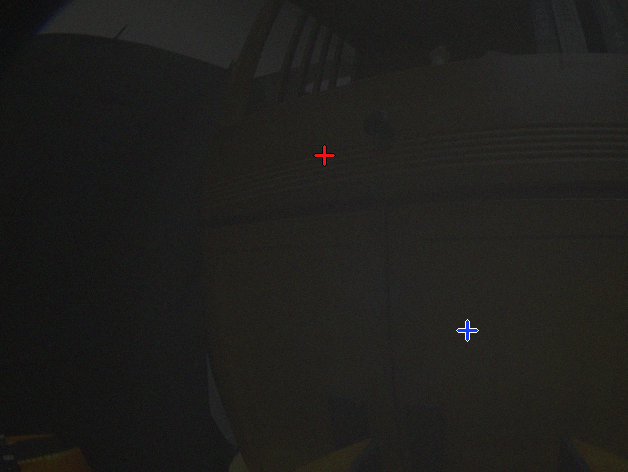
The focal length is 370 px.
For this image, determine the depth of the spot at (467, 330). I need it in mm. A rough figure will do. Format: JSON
{"value_mm": 255}

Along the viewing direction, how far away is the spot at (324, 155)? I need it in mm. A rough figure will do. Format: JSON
{"value_mm": 359}

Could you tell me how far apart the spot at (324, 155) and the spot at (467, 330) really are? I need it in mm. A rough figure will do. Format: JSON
{"value_mm": 233}

